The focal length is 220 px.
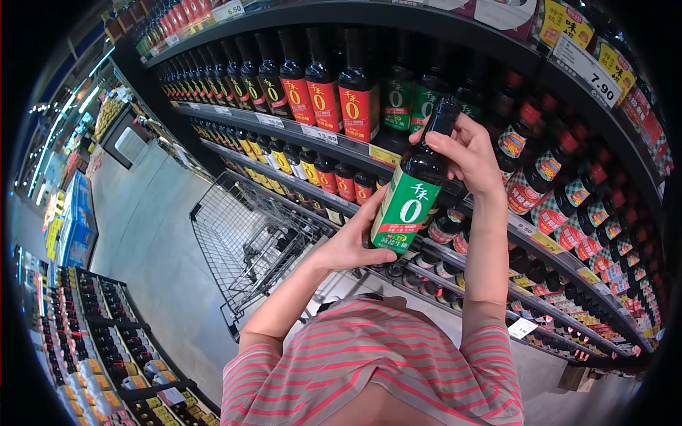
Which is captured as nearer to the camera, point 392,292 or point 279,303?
point 279,303

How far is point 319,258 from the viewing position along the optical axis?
1.076 feet

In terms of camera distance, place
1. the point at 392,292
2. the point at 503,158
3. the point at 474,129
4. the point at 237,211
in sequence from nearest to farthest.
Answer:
the point at 474,129
the point at 503,158
the point at 237,211
the point at 392,292

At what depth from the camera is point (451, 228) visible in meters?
0.511

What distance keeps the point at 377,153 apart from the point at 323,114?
128 millimetres

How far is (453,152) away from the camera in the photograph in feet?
0.699

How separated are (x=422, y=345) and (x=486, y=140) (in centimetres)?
27.9

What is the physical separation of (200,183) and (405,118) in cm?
213.5

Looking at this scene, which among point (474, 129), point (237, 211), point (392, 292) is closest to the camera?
point (474, 129)

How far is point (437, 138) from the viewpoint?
21.5 cm

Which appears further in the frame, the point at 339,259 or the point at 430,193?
the point at 339,259

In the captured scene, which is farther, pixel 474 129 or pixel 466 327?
pixel 466 327

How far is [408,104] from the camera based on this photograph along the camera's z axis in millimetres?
339

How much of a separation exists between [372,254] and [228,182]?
1065mm

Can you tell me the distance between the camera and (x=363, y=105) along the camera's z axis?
318 mm

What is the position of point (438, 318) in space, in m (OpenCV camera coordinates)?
(0.540, 0.539, 1.097)

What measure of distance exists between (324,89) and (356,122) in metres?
0.084

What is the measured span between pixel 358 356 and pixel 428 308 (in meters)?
1.232

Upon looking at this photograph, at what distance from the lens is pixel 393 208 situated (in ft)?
0.920

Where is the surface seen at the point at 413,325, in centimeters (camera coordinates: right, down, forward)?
(10.4, 15.4, 29.6)

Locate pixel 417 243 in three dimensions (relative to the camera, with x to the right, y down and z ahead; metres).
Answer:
(0.230, 0.059, 0.668)

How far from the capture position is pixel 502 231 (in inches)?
10.10

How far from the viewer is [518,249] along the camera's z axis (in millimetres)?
423
